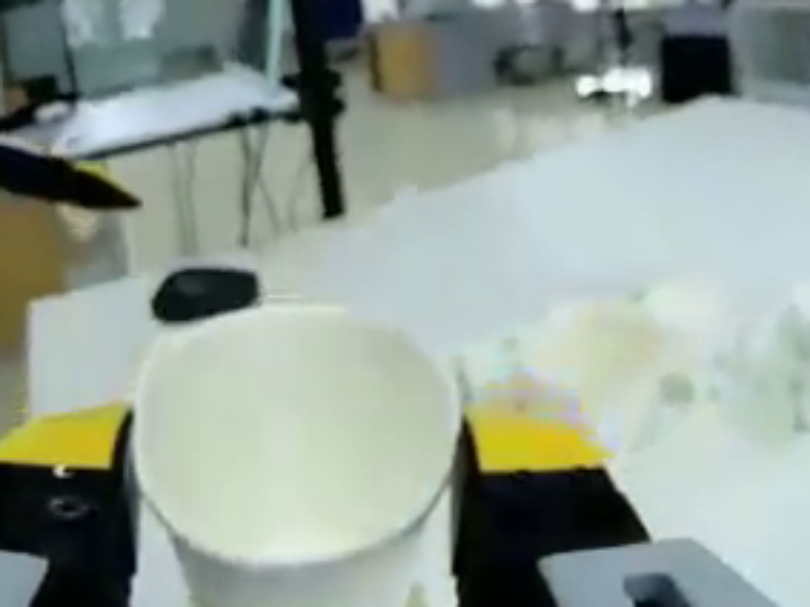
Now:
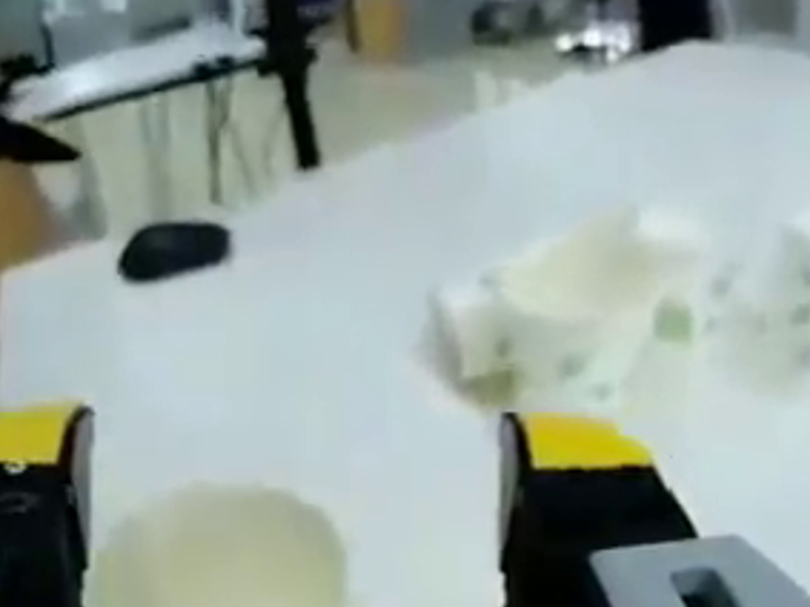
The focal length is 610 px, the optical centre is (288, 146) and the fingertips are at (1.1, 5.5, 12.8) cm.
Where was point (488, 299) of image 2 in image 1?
[506, 366]
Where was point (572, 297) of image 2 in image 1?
[586, 363]
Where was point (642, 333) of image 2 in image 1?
[650, 399]
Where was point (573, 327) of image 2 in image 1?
[586, 393]
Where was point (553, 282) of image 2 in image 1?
[569, 347]
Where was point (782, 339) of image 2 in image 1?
[780, 403]
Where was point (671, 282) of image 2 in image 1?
[677, 350]
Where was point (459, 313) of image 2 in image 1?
[478, 378]
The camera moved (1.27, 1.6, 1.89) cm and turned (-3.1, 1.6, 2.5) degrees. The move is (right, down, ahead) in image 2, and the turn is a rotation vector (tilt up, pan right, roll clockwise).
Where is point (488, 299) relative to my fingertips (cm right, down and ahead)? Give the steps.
Same point in image 1: (506, 366)
Lens distortion: too large to triangulate
Estimated depth ≈ 28.0 cm
Right of the camera ≈ 9.7 cm
Down from the camera ≈ 7.5 cm
Offset = (right, down, depth) - fingertips = (9.7, 7.5, 28.0) - (1.1, 5.5, 12.8) = (8.6, 2.0, 15.2) cm
Would the fingertips close on that exact spot? no
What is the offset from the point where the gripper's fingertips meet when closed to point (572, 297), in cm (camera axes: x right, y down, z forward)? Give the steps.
Same point in image 1: (586, 363)
Lens distortion: too large to triangulate
Estimated depth ≈ 21.6 cm
Right of the camera ≈ 11.2 cm
Down from the camera ≈ 5.9 cm
Offset = (right, down, depth) - fingertips = (11.2, 5.9, 21.6) - (1.1, 5.5, 12.8) = (10.1, 0.4, 8.8) cm
Would the fingertips close on that exact spot? no
